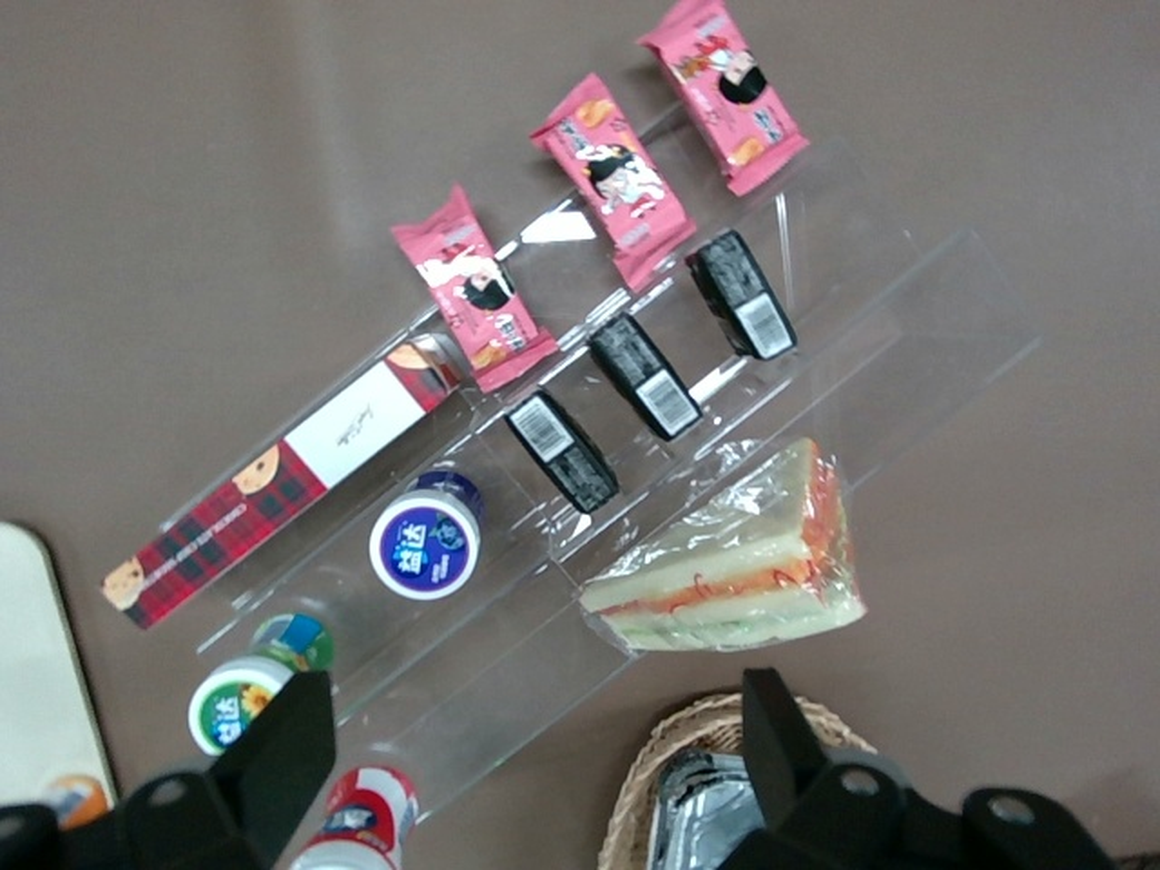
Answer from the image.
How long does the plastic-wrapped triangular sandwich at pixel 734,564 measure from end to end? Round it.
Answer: About 0.12 m, I think.
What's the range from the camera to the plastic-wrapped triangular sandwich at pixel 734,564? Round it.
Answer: The depth is 0.30 m.
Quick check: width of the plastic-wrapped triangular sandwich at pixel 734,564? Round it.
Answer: Maybe 0.08 m.
